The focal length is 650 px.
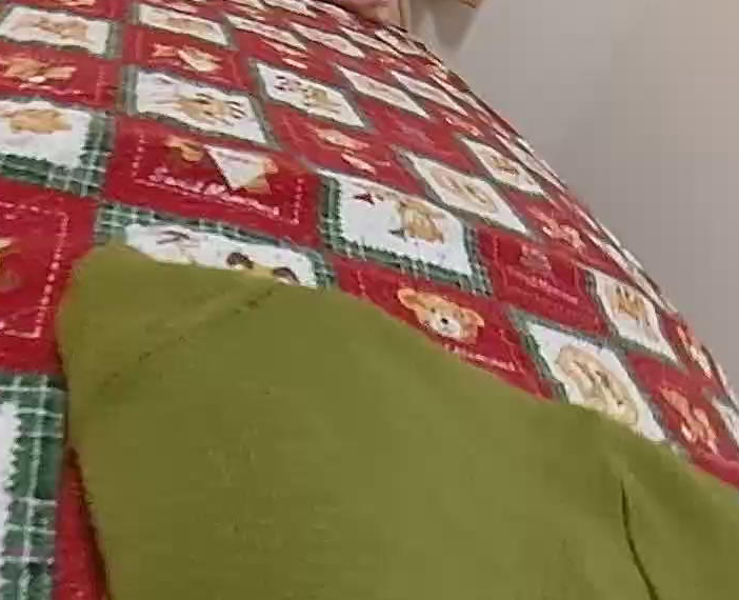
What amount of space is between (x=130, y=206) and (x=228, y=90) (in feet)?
0.658

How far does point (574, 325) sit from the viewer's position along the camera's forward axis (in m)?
0.340

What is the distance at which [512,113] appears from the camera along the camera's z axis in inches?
72.72

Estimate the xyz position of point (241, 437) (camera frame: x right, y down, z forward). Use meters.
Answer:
(-0.025, 0.026, 0.120)

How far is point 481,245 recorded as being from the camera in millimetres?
340

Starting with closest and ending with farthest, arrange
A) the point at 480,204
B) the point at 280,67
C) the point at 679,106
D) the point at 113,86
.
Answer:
the point at 113,86, the point at 480,204, the point at 280,67, the point at 679,106

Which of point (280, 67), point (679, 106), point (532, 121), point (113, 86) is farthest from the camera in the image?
point (532, 121)

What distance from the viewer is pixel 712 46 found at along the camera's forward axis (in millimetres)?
1481

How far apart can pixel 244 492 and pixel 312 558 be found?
0.061 feet

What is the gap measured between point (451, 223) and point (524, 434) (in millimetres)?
180

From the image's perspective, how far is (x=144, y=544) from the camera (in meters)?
0.107

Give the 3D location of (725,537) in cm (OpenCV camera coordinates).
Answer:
(12.2, 6.8, 18.0)

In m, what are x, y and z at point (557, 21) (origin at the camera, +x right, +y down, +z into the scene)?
(0.560, -0.831, 1.693)

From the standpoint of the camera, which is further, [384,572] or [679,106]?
[679,106]

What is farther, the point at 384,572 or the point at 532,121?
the point at 532,121

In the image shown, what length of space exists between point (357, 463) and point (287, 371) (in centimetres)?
2.6

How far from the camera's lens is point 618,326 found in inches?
15.05

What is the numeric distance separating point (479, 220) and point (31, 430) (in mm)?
319

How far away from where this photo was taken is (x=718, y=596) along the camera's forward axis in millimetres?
163

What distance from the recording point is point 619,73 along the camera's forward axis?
5.767ft

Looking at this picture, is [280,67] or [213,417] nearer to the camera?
[213,417]

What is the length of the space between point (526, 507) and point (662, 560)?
5.5cm

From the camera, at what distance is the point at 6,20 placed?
1.168 feet
